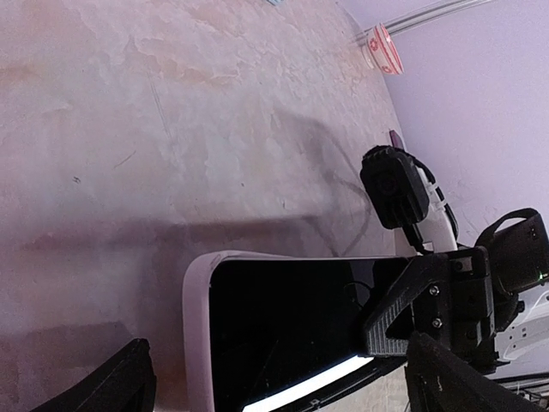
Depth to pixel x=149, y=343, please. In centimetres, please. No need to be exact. Roughly 10 centimetres
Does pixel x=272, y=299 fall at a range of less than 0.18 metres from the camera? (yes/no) Yes
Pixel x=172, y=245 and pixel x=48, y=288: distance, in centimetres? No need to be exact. Roughly 5 centimetres
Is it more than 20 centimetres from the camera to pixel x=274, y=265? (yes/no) No
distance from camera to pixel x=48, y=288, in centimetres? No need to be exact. Roughly 8 centimetres
